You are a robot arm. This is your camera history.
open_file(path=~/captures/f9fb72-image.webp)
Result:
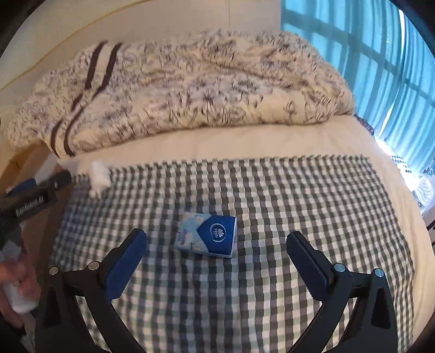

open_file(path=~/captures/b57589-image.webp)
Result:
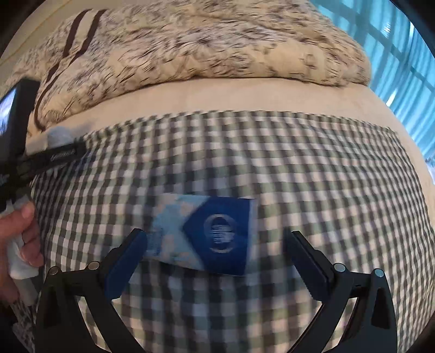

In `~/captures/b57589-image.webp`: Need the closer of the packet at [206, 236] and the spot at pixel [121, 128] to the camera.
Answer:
the packet at [206, 236]
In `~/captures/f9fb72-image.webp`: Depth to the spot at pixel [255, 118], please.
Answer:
about 0.362 m
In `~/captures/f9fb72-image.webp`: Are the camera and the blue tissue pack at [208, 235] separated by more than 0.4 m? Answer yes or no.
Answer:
no
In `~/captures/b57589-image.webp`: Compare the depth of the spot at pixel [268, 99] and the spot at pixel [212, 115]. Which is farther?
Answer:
the spot at pixel [268, 99]
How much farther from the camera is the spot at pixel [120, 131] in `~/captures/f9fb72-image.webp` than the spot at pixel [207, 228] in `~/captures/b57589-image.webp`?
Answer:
0.250 m
